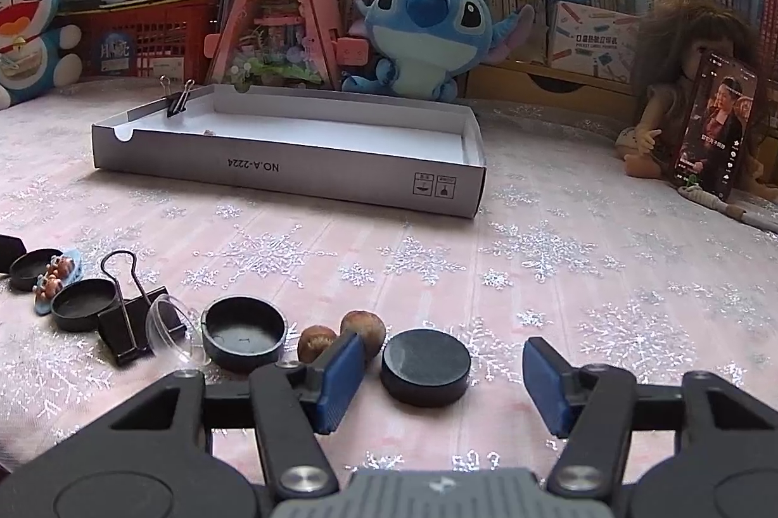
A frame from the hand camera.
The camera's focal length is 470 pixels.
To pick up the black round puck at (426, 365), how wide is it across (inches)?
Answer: ~1.2 inches.
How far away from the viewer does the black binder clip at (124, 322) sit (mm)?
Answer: ~149 millimeters.
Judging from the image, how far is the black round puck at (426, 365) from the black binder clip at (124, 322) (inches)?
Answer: ~4.7 inches.
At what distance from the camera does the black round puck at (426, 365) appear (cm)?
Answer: ~16.7 centimeters.
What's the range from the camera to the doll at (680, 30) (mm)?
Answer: ~473 millimeters.
